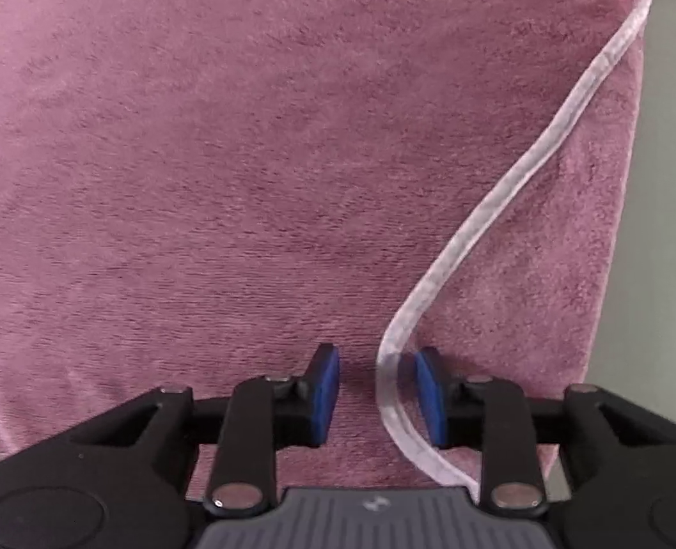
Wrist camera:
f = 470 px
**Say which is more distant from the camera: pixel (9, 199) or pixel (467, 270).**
Pixel (9, 199)

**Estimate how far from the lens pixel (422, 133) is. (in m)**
0.168 m

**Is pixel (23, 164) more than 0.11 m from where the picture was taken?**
Yes

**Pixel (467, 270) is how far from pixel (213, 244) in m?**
0.092 m

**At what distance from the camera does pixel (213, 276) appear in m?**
0.171 m

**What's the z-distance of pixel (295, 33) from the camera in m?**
0.181 m

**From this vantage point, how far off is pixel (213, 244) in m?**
0.173 m

